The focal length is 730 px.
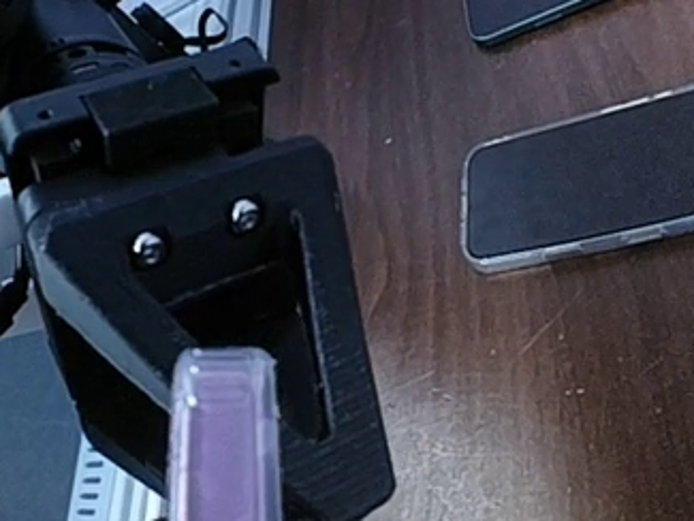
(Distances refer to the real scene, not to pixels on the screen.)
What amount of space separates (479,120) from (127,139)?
30.0 centimetres

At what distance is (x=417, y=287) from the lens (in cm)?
38.7

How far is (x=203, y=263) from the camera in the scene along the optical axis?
14.5 centimetres

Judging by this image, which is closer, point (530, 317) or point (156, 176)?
point (156, 176)

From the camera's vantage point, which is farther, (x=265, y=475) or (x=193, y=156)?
(x=193, y=156)

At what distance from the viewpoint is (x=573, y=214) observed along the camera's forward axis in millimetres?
344

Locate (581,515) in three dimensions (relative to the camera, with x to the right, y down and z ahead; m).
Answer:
(0.102, 0.110, 0.289)

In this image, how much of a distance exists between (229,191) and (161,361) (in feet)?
0.129

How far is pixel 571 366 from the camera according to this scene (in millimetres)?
323

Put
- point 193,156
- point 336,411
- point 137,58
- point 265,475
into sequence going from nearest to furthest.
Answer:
point 265,475 → point 336,411 → point 193,156 → point 137,58

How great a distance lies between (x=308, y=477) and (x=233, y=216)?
2.19 inches

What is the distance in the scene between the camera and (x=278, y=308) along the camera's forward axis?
15.9 cm

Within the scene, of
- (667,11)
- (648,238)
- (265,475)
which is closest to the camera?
(265,475)

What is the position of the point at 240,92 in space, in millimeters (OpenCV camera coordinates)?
(-24, -38, 160)

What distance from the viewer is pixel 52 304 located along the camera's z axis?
5.41 inches

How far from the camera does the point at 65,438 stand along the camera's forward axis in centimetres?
47.2

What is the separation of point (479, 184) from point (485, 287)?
0.056 meters

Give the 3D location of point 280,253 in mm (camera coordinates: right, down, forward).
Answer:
(-14, -2, 153)

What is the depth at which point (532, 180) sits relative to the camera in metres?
0.364

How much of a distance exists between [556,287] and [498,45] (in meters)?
0.166

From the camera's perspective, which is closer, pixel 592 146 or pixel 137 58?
pixel 137 58

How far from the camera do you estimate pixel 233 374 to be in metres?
0.089

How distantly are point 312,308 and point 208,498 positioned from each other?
66mm
